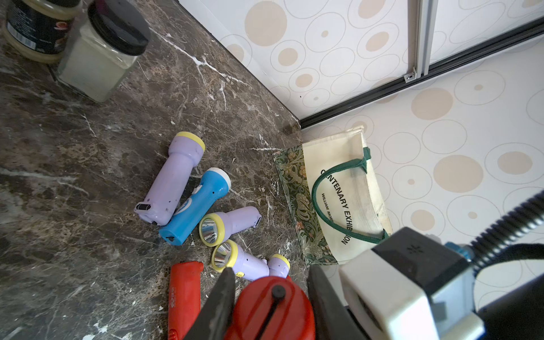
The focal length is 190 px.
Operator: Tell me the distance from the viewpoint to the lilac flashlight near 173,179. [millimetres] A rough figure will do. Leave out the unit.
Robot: 246
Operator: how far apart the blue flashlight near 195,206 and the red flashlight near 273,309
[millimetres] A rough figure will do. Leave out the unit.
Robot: 217
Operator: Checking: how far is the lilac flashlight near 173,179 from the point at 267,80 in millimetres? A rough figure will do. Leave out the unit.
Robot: 494
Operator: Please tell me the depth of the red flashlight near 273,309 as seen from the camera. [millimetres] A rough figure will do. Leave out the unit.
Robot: 71
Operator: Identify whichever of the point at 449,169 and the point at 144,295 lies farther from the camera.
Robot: point at 449,169
